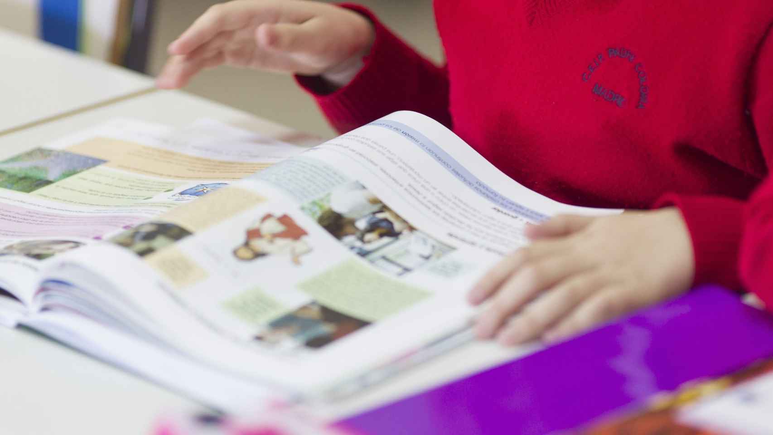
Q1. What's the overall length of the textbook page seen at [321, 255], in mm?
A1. 290 millimeters

